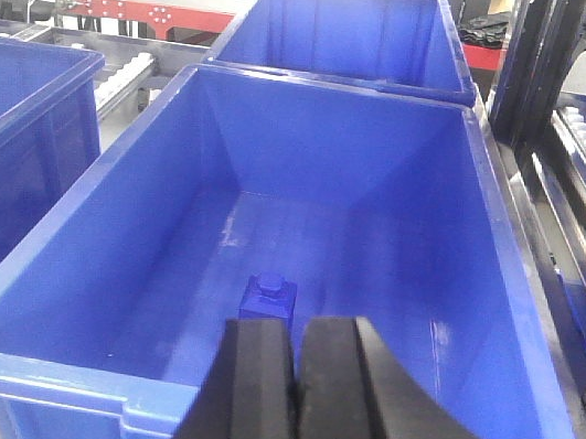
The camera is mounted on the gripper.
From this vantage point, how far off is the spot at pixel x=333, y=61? 43.3 inches
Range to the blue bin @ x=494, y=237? 17.1 inches
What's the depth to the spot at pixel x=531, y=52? 37.2 inches
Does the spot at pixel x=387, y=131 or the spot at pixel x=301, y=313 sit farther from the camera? The spot at pixel x=387, y=131
